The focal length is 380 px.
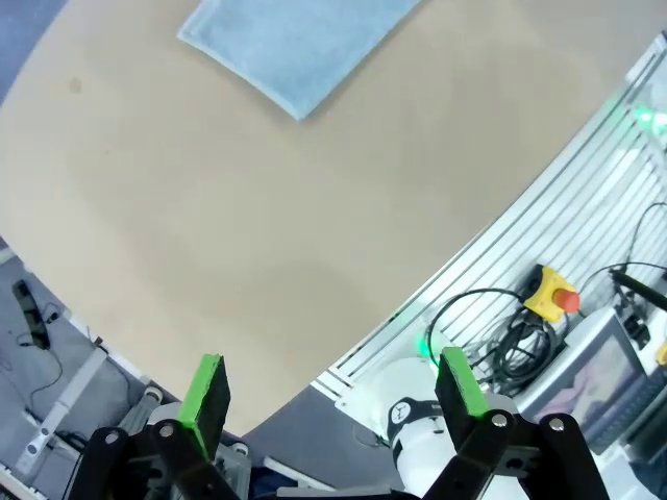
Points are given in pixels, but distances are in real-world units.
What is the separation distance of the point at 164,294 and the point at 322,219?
0.224 metres

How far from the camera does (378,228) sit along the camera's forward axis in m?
0.442

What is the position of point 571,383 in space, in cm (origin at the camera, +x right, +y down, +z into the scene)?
(50.4, 26.7, 65.4)

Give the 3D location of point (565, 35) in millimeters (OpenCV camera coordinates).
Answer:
(306, -290, 367)

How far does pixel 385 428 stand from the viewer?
58.4cm

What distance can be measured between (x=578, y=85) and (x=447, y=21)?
20.2 cm

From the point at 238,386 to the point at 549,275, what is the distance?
539 millimetres

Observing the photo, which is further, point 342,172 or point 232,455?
point 232,455

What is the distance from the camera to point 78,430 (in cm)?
164.7

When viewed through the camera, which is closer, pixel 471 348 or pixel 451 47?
pixel 451 47

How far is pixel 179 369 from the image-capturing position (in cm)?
49.0

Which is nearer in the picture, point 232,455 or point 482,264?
point 482,264

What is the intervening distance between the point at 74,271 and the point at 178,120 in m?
0.253

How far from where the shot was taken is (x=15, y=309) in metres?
1.387

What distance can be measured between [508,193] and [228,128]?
0.343 metres

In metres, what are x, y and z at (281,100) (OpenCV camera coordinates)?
(-0.055, -0.170, 0.385)

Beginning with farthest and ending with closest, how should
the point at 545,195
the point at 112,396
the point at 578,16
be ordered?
the point at 112,396
the point at 545,195
the point at 578,16

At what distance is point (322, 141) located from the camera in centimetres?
40.3

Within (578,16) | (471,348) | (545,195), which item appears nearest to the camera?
(578,16)

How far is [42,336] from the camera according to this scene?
1410 mm

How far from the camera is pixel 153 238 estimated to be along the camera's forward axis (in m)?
0.426

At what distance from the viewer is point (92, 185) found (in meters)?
0.397

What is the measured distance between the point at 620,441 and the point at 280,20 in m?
1.265
